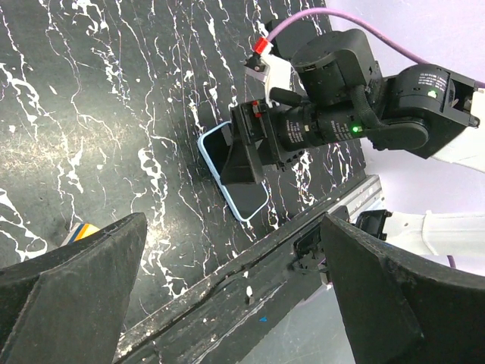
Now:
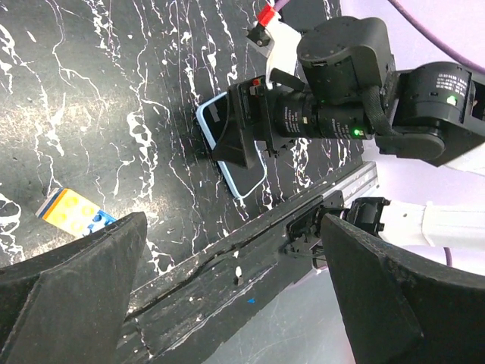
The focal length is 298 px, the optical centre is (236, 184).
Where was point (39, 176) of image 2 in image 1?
[62, 213]
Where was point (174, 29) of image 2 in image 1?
[177, 70]
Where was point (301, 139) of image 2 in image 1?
[302, 159]
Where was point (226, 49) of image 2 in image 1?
[226, 82]
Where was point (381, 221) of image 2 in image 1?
[384, 231]
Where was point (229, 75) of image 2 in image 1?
[230, 105]
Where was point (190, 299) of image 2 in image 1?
[204, 320]
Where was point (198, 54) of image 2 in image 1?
[200, 90]
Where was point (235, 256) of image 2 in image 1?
[245, 276]
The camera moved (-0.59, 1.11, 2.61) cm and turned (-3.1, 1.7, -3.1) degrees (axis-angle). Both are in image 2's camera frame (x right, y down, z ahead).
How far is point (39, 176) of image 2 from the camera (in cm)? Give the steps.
In image 1: (62, 213)
Lens distortion: small
Corrected for the turn = (62, 213) rotated by (3.1, -1.7, 3.1) degrees = (50, 187)
Shift in x = 50 − 39 = 11 px
Pixels from centre = 50 − 236 = -186 px
Depth = (focal length × move right − pixels from centre × move ahead) / shift = (298 × (-0.59) − (-186) × 2.61) / 11 = (-175.82 − (-485.46)) / 11 = 309.64 / 11 = 28.1 cm
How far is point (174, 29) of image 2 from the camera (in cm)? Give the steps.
In image 1: (177, 70)
Lens distortion: small
Corrected for the turn = (177, 70) rotated by (3.1, -1.7, 3.1) degrees = (173, 47)
Shift in y = 47 − 29 = 18 px
Pixels from centre = 47 − 184 = -137 px
Depth = (focal length × move down − pixels from centre × move ahead) / shift = (298 × 1.11 − (-137) × 2.61) / 18 = (330.78 − (-357.57)) / 18 = 688.35 / 18 = 38.2 cm
